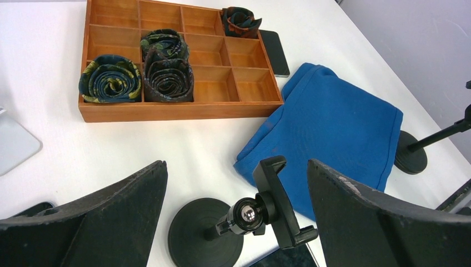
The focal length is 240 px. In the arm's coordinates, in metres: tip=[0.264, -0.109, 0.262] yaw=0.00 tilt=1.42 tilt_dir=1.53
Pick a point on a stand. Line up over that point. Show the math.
Stand: at (210, 226)
Spot straight below the gripper: (192, 227)
Gap right in the picture ≈ 0.026 m
Gap up in the picture ≈ 0.002 m
Picture right, in the arm's axes = (cos(yaw), sin(yaw)) = (cos(0.00), sin(0.00)) = (1.000, 0.000)
Picture up, in the arm's axes = (-sin(yaw), cos(yaw)) = (0.000, 1.000)
Move = gap right * picture right + gap up * picture up = 0.026 * (1.000, 0.000) + 0.002 * (0.000, 1.000) = (0.026, 0.002) m
Goal = tip + move = (0.264, -0.109) + (0.026, 0.002) = (0.290, -0.107) m
Length of the move = sqrt(0.026^2 + 0.002^2) = 0.026 m
Lined up to begin with (within 0.02 m)? 0.026 >= 0.02, so no
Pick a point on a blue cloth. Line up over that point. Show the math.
Blue cloth: at (334, 125)
Spot straight below the gripper: (192, 227)
Gap right in the picture ≈ 0.270 m
Gap up in the picture ≈ 0.206 m
Picture right, in the arm's axes = (cos(yaw), sin(yaw)) = (cos(0.00), sin(0.00)) = (1.000, 0.000)
Picture up, in the arm's axes = (-sin(yaw), cos(yaw)) = (0.000, 1.000)
Move = gap right * picture right + gap up * picture up = 0.270 * (1.000, 0.000) + 0.206 * (0.000, 1.000) = (0.270, 0.206) m
Goal = tip + move = (0.264, -0.109) + (0.270, 0.206) = (0.534, 0.097) m
Length of the move = sqrt(0.270^2 + 0.206^2) = 0.340 m
Lined up to begin with (within 0.02 m)? 0.340 >= 0.02, so no
